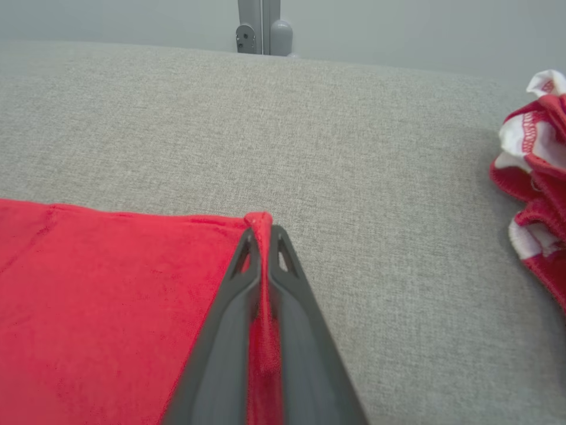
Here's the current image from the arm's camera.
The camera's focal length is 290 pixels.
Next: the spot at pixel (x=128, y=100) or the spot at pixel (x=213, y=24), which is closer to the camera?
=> the spot at pixel (x=128, y=100)
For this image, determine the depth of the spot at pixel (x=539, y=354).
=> approximately 0.135 m
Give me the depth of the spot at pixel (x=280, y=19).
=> approximately 0.472 m
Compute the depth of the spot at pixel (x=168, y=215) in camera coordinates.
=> approximately 0.153 m
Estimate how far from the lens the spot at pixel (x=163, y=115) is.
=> approximately 0.193 m
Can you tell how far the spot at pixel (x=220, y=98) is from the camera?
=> approximately 0.206 m
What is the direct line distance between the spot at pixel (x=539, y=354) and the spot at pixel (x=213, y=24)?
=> approximately 0.560 m
